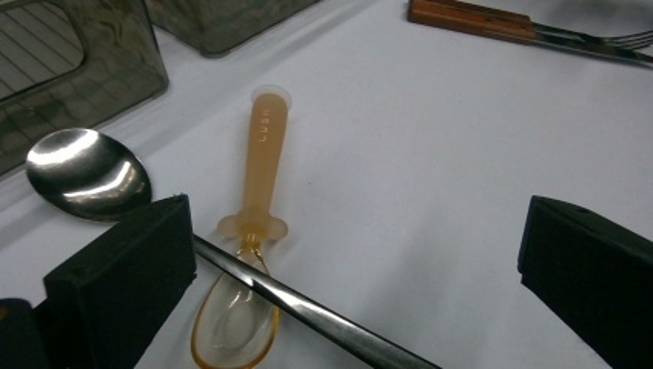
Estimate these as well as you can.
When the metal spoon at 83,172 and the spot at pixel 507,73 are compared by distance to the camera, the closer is the metal spoon at 83,172.
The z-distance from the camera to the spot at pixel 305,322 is 11 centimetres.
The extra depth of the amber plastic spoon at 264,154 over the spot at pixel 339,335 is 4 centimetres.
